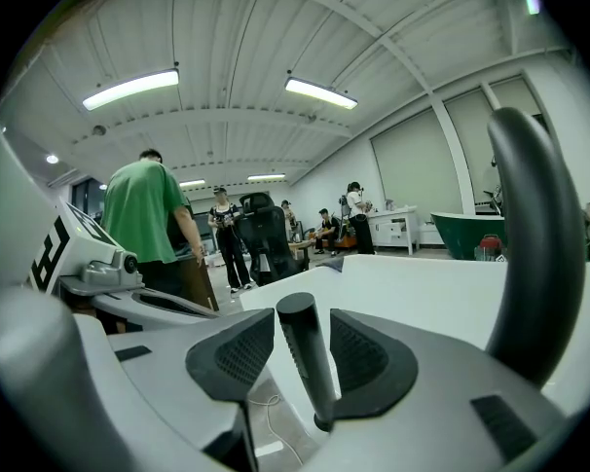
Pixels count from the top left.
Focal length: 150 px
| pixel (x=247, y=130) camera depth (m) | 2.56 |
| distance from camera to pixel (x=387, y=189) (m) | 2.86 |
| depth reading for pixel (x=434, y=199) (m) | 2.01 |
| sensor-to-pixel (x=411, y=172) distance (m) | 2.29 |
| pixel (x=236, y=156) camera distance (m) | 3.43 |
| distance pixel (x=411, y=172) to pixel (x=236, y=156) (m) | 4.06 |
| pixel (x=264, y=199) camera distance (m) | 1.17 |
